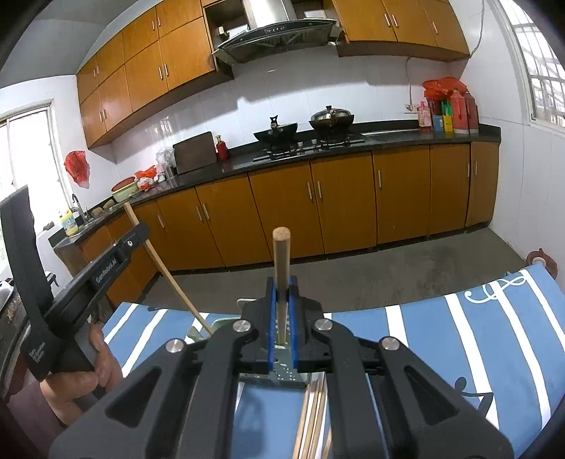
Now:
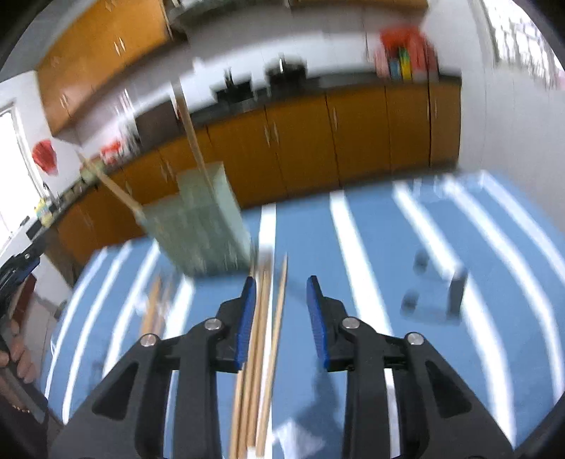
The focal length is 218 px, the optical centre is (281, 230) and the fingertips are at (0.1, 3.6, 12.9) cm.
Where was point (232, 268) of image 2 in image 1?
[288, 385]
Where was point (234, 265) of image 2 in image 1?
[289, 383]
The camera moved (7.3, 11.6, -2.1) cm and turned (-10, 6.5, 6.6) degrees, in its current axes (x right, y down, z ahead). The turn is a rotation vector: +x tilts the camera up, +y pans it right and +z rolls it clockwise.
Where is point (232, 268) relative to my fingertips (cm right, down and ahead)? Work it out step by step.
Same point in image 1: (288, 385)
Lens distortion: too large to triangulate
Estimated depth ~ 31.5 cm
Right of the camera ~ -7.3 cm
Down from the camera ~ 5.8 cm
From the fingertips = (right, down, depth) - fingertips = (-7.3, 5.8, 31.5) - (0.1, 3.6, 12.9) = (-7.4, 2.2, 18.6) cm
If I closed now, would that point be between the fingertips? no
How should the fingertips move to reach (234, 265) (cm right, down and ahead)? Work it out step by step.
Same point in image 1: (289, 383)
Lens distortion: too large to triangulate
Estimated depth ~ 31.1 cm
Right of the camera ~ -6.9 cm
Down from the camera ~ 5.2 cm
From the fingertips = (right, down, depth) - fingertips = (-6.9, 5.2, 31.1) - (0.1, 3.6, 12.9) = (-7.0, 1.6, 18.2) cm
If I closed now, would that point be between the fingertips? no
